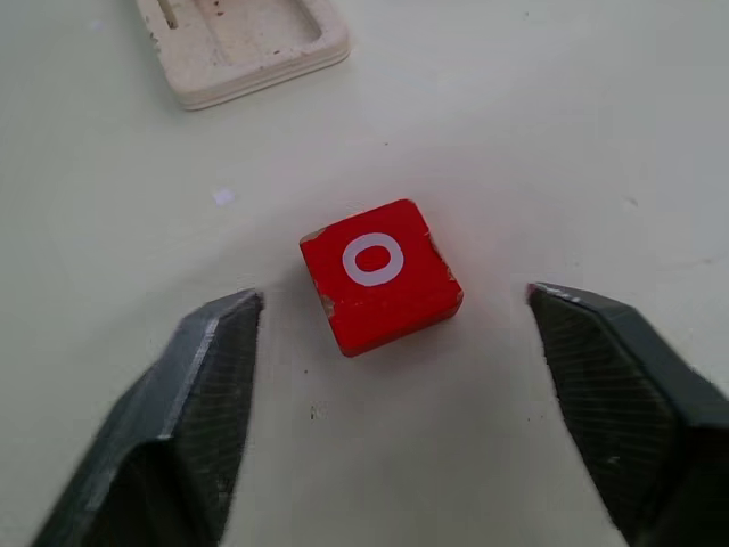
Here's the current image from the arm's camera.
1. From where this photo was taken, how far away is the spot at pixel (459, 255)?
12.0 cm.
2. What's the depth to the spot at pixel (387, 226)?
11.2 cm.
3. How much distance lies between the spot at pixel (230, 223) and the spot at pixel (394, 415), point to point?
7.0 cm.
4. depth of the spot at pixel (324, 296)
10.5 cm.
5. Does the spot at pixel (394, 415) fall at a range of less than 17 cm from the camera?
Yes.
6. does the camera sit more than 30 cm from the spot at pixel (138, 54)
No.
